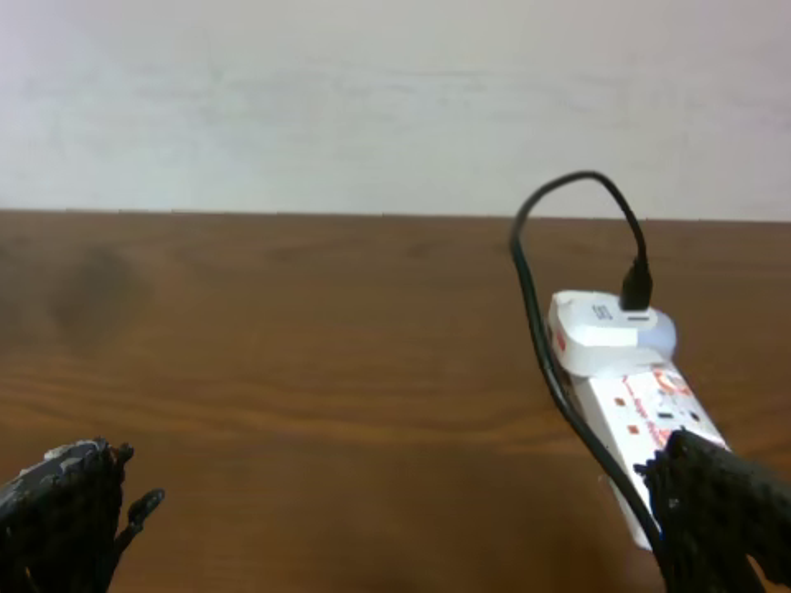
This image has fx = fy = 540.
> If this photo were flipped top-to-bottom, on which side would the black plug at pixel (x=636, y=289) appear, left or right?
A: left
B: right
B: right
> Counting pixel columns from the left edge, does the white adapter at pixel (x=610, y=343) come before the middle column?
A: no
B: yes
A: no
